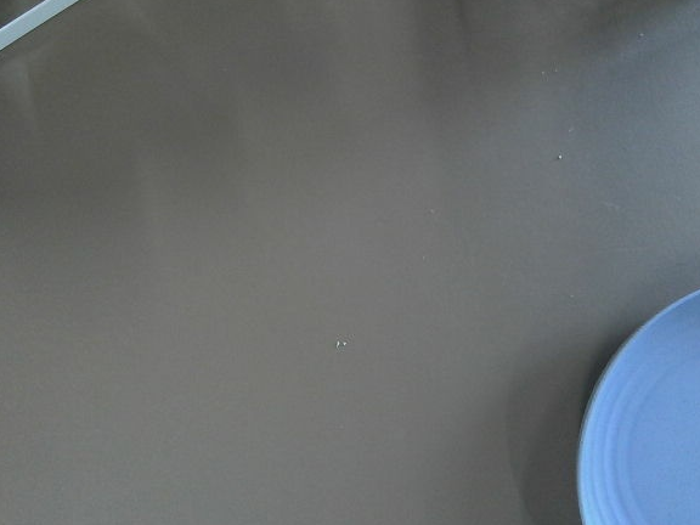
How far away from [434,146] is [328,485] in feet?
0.70

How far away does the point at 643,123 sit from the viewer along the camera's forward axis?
0.35 meters

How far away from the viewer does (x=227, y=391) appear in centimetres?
33.0

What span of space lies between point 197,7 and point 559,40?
220 millimetres

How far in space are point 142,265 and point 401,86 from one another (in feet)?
0.61

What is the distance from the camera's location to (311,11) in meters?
0.34

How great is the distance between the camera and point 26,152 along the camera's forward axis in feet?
1.06

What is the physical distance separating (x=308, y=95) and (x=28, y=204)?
173 mm

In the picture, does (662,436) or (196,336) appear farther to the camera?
(662,436)

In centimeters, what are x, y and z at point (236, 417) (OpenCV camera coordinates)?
(-6.7, 9.1, 33.0)

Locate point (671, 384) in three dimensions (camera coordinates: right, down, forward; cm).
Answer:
(20.0, 7.6, 35.1)

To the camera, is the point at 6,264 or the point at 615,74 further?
the point at 615,74

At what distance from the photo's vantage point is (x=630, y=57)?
0.35m

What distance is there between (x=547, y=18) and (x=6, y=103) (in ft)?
1.07

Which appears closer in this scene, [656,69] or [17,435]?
[17,435]

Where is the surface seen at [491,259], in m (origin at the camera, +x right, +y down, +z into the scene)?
(0.086, -0.002, 0.345)

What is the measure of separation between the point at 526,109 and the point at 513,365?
15.7cm

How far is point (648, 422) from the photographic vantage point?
0.35m

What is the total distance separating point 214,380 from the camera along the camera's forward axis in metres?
0.33

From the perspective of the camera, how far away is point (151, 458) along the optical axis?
1.068 feet

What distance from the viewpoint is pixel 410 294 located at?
0.34 metres
